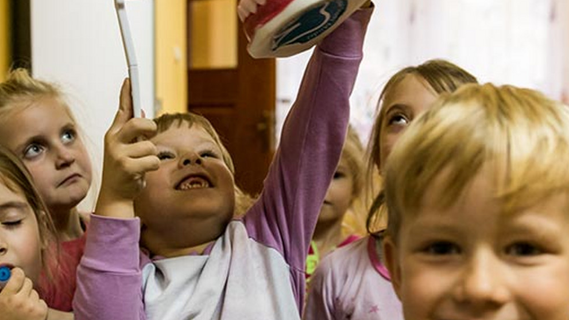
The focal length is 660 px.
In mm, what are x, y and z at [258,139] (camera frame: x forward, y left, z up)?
(3224, 129, 102)

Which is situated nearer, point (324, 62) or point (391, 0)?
point (324, 62)

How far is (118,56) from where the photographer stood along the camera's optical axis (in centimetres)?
228

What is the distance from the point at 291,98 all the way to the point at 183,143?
262cm

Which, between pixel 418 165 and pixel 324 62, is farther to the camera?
pixel 324 62

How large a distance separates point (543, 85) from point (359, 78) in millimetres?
896

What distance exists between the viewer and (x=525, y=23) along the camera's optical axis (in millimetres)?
3255

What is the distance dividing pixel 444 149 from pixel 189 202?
36cm

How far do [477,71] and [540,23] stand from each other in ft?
1.19

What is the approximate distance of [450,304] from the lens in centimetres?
53

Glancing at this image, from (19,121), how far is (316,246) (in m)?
0.71

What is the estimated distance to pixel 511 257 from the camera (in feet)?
1.72

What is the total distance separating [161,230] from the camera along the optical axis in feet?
2.72

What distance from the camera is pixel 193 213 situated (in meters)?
0.80

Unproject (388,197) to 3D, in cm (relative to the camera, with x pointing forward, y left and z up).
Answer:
(61, -10, -3)

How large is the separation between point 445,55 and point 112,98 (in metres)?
1.81

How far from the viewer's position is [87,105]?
2.05 m

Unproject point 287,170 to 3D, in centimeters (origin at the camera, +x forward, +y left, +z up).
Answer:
(79, 0, -1)

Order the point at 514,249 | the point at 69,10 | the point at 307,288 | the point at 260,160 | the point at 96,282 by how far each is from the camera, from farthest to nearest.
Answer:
the point at 260,160 → the point at 69,10 → the point at 307,288 → the point at 96,282 → the point at 514,249

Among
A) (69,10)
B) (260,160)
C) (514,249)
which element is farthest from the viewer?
(260,160)

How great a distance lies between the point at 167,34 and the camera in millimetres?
2915

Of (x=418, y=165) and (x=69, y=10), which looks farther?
(x=69, y=10)

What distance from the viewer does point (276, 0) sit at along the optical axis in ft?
1.99
